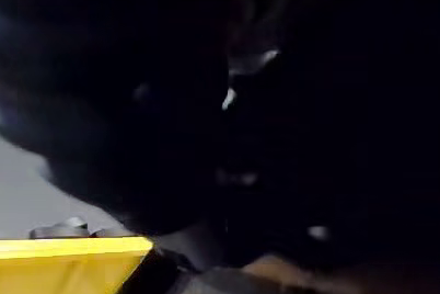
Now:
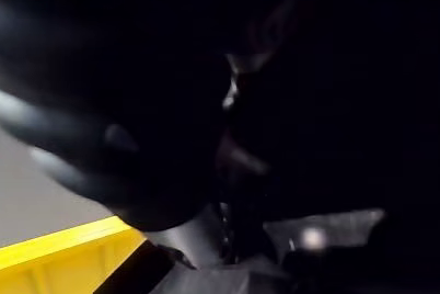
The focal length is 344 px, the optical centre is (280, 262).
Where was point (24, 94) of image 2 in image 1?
on the gripper
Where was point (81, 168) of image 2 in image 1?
on the gripper
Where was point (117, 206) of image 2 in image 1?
on the gripper
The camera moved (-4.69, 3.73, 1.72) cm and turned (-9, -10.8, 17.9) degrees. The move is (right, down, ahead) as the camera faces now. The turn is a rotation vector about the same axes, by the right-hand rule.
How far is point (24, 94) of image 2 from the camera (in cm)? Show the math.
In image 1: it moves with the camera, so can't triangulate
Estimated depth: about 5.6 cm
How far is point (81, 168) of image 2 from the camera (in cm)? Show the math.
In image 1: it moves with the camera, so can't triangulate
Estimated depth: about 6.9 cm
